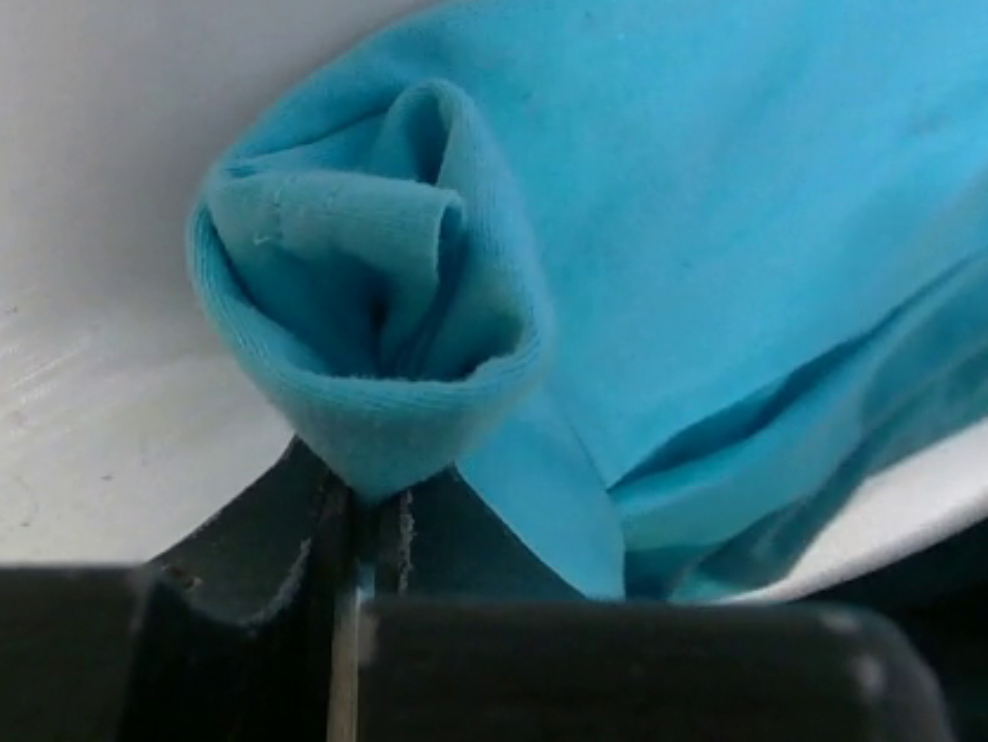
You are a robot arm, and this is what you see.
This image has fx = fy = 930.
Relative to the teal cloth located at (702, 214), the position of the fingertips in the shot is lower.
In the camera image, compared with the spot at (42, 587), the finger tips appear higher.
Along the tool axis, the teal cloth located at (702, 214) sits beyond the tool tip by 0.040 metres.
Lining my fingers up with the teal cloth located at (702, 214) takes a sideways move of 0.057 metres to the right.
